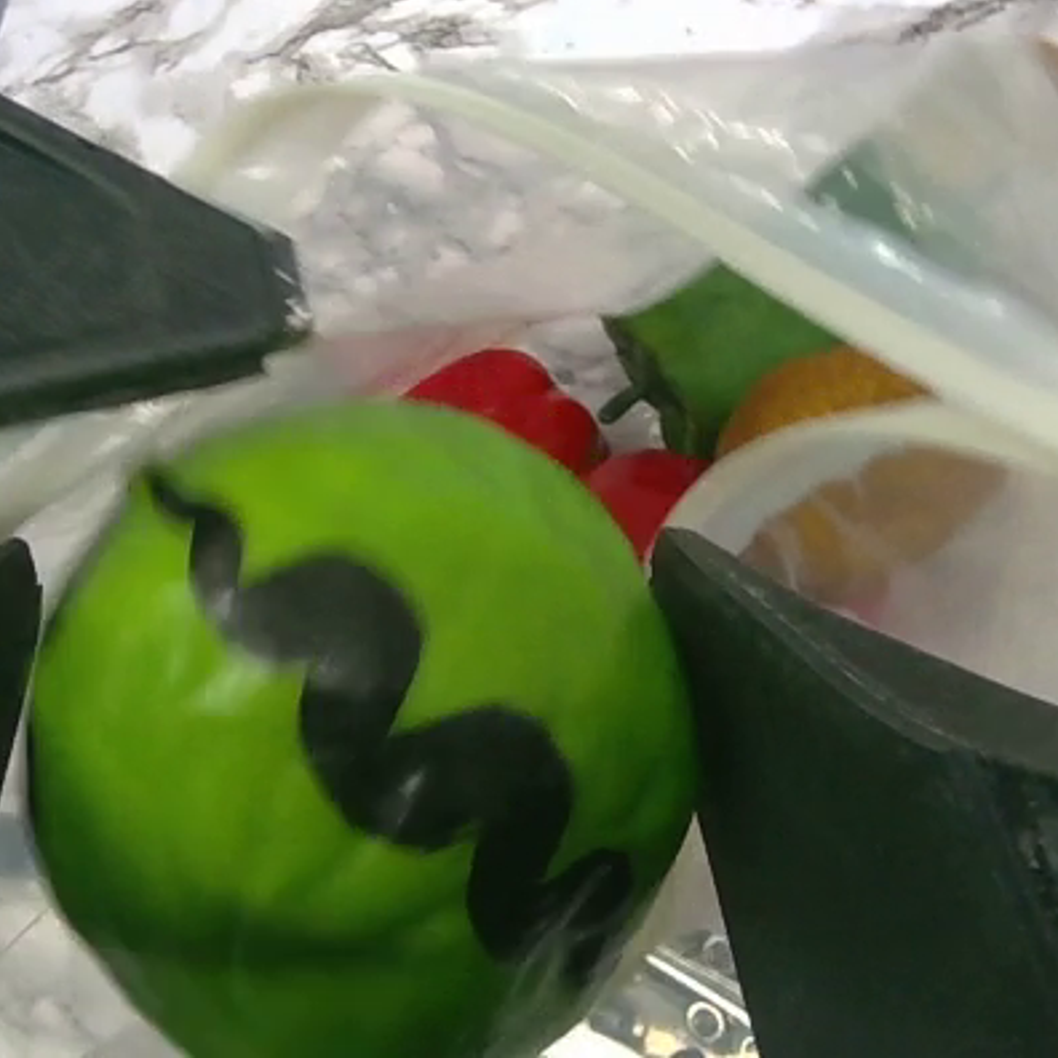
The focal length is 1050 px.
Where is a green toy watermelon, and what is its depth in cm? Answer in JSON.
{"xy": [362, 762], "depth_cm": 9.5}
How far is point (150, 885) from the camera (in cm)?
9.8
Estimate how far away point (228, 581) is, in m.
0.100
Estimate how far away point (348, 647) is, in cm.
9.6
